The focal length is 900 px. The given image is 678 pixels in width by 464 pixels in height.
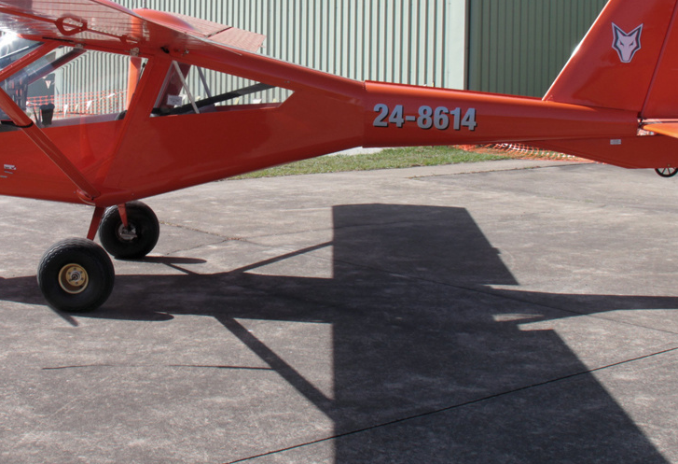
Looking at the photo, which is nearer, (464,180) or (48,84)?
(48,84)

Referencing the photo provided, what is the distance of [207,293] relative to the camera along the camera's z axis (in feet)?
21.4

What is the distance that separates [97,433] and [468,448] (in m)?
1.59

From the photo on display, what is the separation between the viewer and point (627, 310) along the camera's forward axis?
6371 mm

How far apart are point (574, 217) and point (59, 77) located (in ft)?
19.6

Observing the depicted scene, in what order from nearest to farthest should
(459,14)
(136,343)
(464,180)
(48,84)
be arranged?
(136,343) → (48,84) → (464,180) → (459,14)

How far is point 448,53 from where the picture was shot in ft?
55.8

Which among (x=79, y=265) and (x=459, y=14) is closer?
(x=79, y=265)

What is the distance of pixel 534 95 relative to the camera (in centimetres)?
1868

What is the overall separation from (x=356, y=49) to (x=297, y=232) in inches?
394

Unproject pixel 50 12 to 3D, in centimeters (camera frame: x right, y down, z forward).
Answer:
(-187, -142, 558)

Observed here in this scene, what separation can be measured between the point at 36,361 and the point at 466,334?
2.56 meters

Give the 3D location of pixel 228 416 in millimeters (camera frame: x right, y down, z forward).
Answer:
(-514, 850, 4196)

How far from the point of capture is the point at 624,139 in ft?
22.9

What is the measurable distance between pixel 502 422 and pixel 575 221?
596 centimetres

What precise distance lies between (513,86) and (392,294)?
1210 centimetres

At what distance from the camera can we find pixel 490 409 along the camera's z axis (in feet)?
14.5

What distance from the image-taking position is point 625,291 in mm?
6913

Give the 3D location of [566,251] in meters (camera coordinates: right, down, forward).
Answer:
(1.97, 0.16, 8.32)

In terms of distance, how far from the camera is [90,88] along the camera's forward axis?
6.61 meters

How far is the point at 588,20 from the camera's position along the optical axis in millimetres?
19810

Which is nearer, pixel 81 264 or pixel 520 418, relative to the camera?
pixel 520 418

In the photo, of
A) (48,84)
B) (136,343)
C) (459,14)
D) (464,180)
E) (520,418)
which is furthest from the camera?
(459,14)
